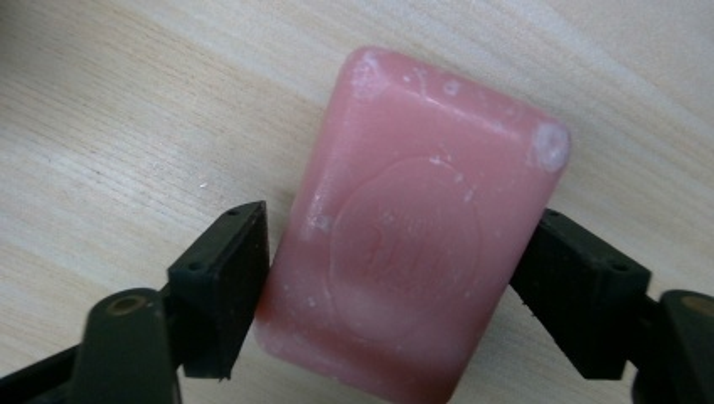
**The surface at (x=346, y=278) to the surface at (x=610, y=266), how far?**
~4.9 centimeters.

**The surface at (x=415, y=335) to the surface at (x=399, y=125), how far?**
~4.3 centimeters.

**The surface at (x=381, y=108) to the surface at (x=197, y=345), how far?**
~5.5 centimeters.

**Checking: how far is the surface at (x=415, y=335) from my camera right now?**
~7.6 centimeters.

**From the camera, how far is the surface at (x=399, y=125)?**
~6.8 centimeters.

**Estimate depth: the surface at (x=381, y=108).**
~6.8 centimeters.

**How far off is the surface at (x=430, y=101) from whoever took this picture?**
~6.7 centimeters.

